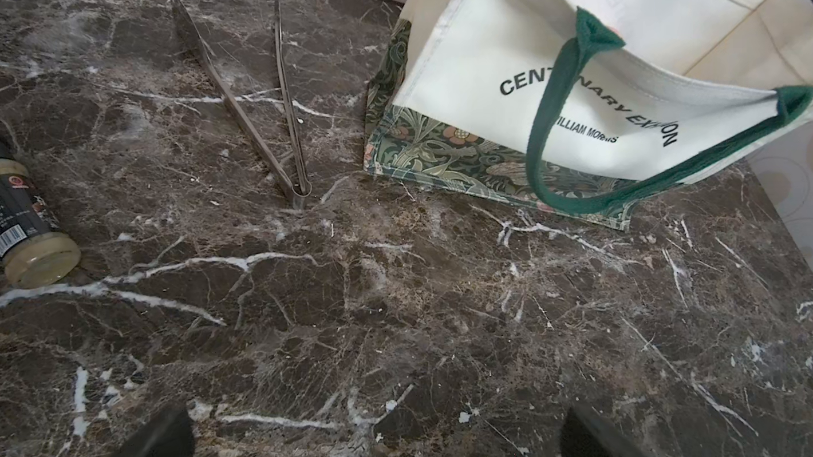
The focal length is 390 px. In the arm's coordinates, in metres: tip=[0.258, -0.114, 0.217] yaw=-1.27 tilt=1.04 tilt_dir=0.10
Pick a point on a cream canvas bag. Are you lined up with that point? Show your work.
Cream canvas bag: at (496, 48)
Spot straight below the gripper: (280, 447)
Error right in the picture ≈ 0.111 m
Error up in the picture ≈ 0.236 m
Picture right, in the arm's axes = (cos(yaw), sin(yaw)) = (cos(-1.27), sin(-1.27)) = (0.296, -0.955)
Picture up, in the arm's axes = (-sin(yaw), cos(yaw)) = (0.955, 0.296)
Move = error right · picture right + error up · picture up = 0.111 · (0.296, -0.955) + 0.236 · (0.955, 0.296) = (0.258, -0.036) m
Goal = tip + move = (0.258, -0.114) + (0.258, -0.036) = (0.516, -0.150) m
Length of the move = √(0.258² + (-0.036)²) = 0.260 m
Lined up (within 0.02 m)? 0.260 ≥ 0.02, so no
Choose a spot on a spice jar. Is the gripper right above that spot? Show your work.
Spice jar: at (3, 209)
Spot straight below the gripper: (280, 447)
Error right in the picture ≈ -0.193 m
Error up in the picture ≈ 0.124 m
Picture right, in the arm's axes = (cos(yaw), sin(yaw)) = (cos(-1.27), sin(-1.27)) = (0.296, -0.955)
Picture up, in the arm's axes = (-sin(yaw), cos(yaw)) = (0.955, 0.296)
Move = error right · picture right + error up · picture up = -0.193 · (0.296, -0.955) + 0.124 · (0.955, 0.296) = (0.061, 0.221) m
Goal = tip + move = (0.258, -0.114) + (0.061, 0.221) = (0.319, 0.107) m
Length of the move = √(0.061² + 0.221²) = 0.229 m
Lined up (within 0.02 m)? 0.229 ≥ 0.02, so no
